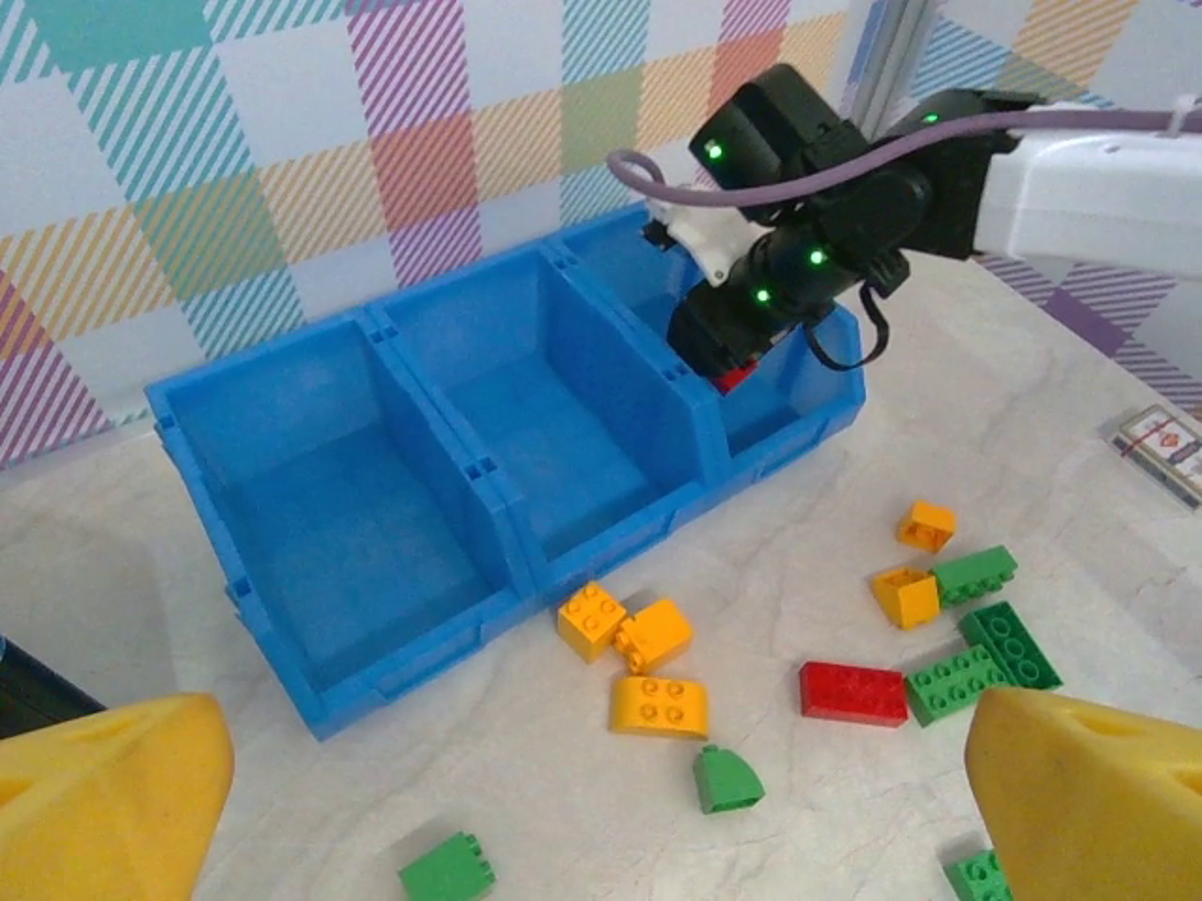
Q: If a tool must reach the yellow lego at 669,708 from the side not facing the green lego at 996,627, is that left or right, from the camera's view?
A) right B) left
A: B) left
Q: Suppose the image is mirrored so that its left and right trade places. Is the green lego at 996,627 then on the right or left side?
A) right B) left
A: B) left
